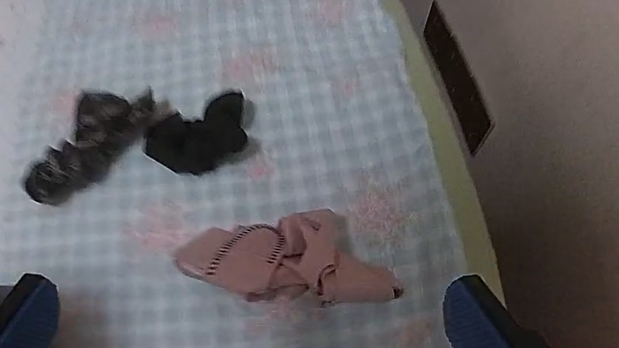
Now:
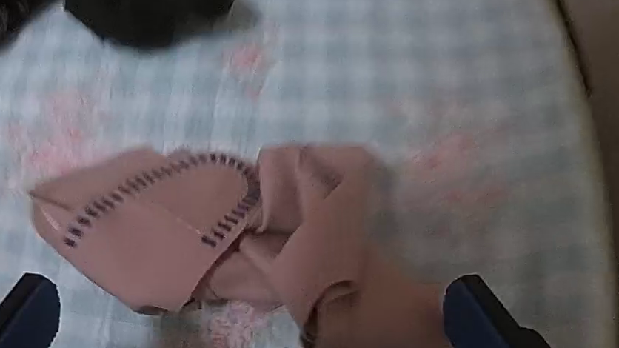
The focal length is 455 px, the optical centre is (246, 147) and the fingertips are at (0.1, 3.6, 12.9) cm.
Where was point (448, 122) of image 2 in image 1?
[369, 187]
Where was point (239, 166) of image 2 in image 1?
[270, 229]
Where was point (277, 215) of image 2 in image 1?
[295, 247]
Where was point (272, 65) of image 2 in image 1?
[272, 173]
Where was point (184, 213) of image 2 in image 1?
[255, 252]
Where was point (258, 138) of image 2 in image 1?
[274, 214]
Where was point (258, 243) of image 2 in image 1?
[290, 260]
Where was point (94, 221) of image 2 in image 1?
[219, 261]
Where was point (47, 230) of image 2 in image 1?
[191, 272]
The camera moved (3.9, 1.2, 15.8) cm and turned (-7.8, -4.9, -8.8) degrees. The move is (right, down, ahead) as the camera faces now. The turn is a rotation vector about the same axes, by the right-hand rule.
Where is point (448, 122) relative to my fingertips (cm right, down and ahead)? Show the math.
Match in image 1: (369, 187)
Lens distortion: too large to triangulate
Depth by eye: about 16.1 cm
Right of the camera: about 7.7 cm
Down from the camera: about -0.9 cm
Offset = (right, down, depth) - fingertips = (7.7, -0.9, 16.1) - (0.1, 3.6, 12.9) = (7.6, -4.5, 3.2) cm
Between the fingers? no
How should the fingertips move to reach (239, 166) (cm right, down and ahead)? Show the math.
Match in image 1: (270, 229)
Lens distortion: small
With the camera's turn undone = (270, 229) rotated by (7.8, 4.9, 8.8) degrees = (300, 172)
Disparity in x = 300 - 239 = 61 px
Pixels from centre = 300 - 246 = 54 px
Depth = (focal length * move right - pixels from centre * move ahead) / disparity = (455 * 3.9 - 54 * 15.8) / 61 = (1774.5 - 853.2) / 61 = 921.3 / 61 = 15.1 cm
Right of the camera = (x - centre x) * depth / focal length = (239 - 246) * 15.1 / 455 = -0.2 cm
Down from the camera = (y - centre y) * depth / focal length = (166 - 147) * 15.1 / 455 = 0.6 cm
Offset = (right, down, depth) - fingertips = (-0.2, 0.6, 15.1) - (0.1, 3.6, 12.9) = (-0.3, -3.0, 2.2) cm
Between the fingers? no
